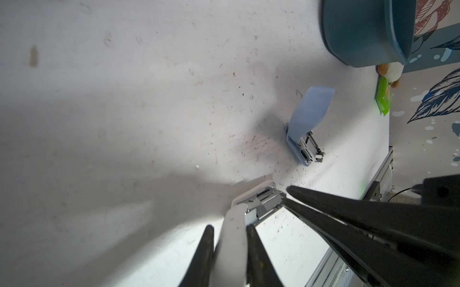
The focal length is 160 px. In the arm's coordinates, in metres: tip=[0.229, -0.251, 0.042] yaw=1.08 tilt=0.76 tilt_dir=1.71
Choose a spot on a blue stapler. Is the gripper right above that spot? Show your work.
Blue stapler: pixel (310, 111)
Going straight down, the gripper lands at: (202, 213)
Offset right in the image ≈ 0.063 m
Offset up in the image ≈ 0.070 m
Image right, in the arm's axes = (cos(yaw), sin(yaw)) = (cos(1.08), sin(1.08)) = (0.471, 0.882)
Image up, in the arm's axes = (-sin(yaw), cos(yaw)) = (-0.882, 0.471)
Move = offset right · image right + offset up · image up = 0.063 · (0.471, 0.882) + 0.070 · (-0.882, 0.471) = (-0.032, 0.089) m
Target = tip + move = (0.229, -0.251) + (-0.032, 0.089) = (0.197, -0.162) m
Length of the move = √((-0.032)² + 0.089²) = 0.095 m
Lined up (within 0.02 m)? 0.095 ≥ 0.02, so no
